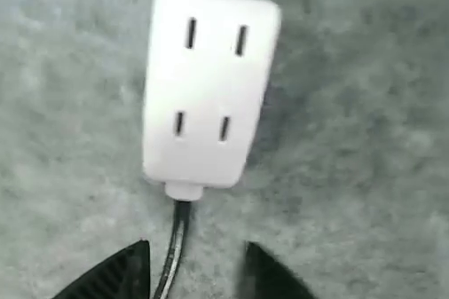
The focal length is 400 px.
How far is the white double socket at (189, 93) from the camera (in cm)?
10.2
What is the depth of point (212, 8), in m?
0.092
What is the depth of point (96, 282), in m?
0.106
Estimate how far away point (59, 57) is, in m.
0.116
